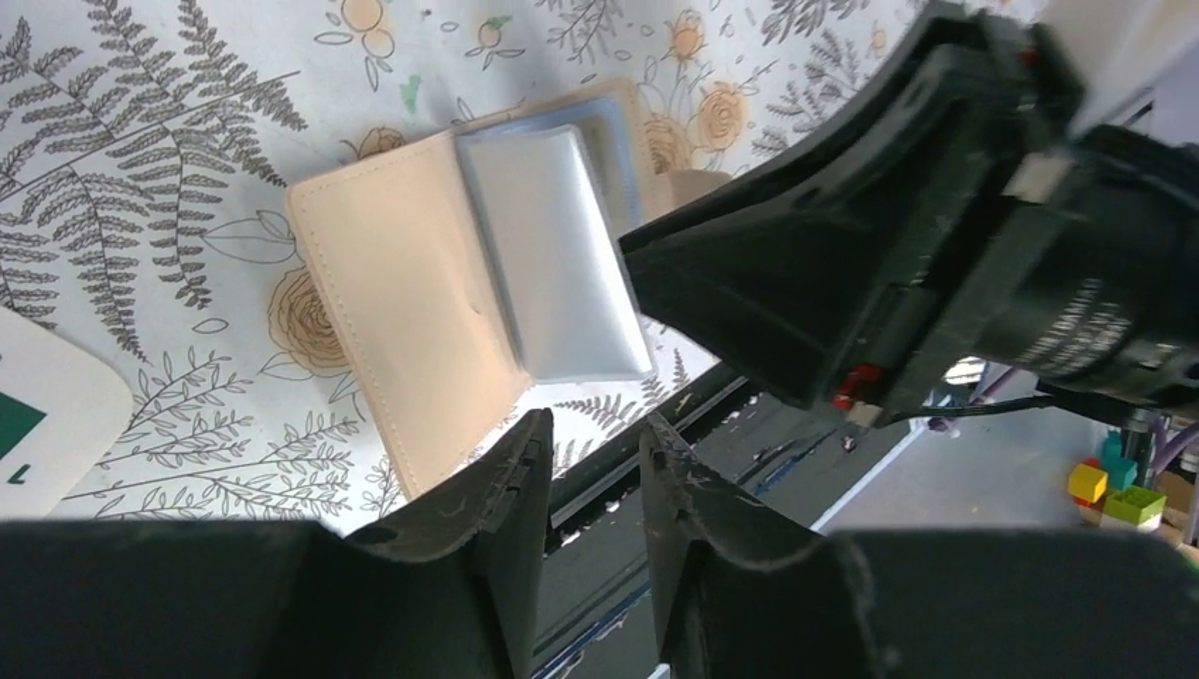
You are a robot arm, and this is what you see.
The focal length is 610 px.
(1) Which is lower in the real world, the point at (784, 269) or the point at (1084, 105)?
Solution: The point at (784, 269)
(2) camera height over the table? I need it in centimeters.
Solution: About 22.0 cm
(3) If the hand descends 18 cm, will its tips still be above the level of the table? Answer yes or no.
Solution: No
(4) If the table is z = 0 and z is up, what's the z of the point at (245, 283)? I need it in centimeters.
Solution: About 0.0 cm
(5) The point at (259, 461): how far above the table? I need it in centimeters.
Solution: About 0.0 cm
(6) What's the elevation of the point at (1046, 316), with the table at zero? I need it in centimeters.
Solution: About 16.0 cm
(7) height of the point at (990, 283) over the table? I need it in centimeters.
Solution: About 15.6 cm
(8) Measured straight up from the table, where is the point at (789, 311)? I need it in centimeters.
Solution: About 10.6 cm
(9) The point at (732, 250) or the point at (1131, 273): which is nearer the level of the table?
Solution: The point at (732, 250)
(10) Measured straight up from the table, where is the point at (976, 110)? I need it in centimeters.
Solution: About 15.5 cm
